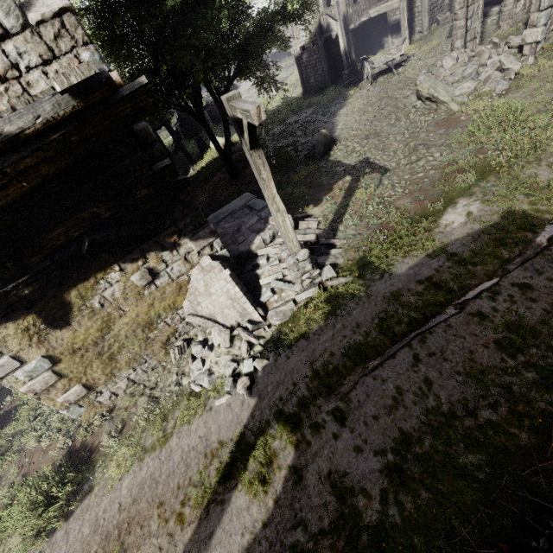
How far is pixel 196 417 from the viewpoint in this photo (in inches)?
248

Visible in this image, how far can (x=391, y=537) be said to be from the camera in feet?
12.5

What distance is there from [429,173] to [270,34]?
9.24 m

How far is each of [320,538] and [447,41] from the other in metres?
22.5

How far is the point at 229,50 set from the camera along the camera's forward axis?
1118cm

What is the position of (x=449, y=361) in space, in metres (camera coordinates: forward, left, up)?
(4.86, -3.04, -1.49)

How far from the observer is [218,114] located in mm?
32594

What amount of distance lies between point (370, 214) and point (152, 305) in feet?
22.1

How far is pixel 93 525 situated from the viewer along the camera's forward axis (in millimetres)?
5730

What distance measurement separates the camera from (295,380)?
231 inches

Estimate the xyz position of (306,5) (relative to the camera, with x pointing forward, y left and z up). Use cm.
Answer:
(1230, -133, 1205)

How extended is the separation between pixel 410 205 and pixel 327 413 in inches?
238

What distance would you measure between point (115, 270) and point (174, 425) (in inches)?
152

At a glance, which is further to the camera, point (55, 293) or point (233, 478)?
point (55, 293)

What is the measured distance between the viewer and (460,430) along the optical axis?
13.5 feet

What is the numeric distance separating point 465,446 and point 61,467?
893cm

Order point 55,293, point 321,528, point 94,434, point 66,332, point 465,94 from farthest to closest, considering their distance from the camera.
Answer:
point 465,94 → point 94,434 → point 66,332 → point 55,293 → point 321,528

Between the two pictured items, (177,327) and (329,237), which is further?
(329,237)

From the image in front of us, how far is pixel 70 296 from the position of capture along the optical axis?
6.16m

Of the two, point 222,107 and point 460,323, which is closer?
point 460,323

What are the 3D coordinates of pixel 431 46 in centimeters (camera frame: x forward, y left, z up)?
(1603, -899, 1335)

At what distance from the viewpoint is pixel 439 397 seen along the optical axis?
457 cm

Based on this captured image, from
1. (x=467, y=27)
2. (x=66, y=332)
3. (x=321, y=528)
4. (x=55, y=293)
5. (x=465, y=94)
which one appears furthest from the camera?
(x=467, y=27)
